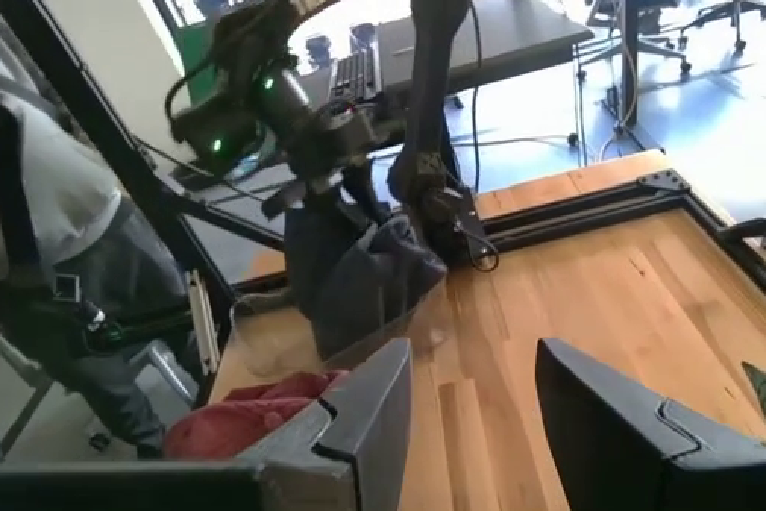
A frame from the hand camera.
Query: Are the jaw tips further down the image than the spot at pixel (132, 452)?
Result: no
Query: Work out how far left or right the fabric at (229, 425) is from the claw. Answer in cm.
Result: left 19.0
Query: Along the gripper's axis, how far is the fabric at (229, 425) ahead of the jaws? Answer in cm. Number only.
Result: 25.6
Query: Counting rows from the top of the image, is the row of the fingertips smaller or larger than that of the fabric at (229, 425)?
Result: smaller
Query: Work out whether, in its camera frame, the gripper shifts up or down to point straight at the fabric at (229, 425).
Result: down
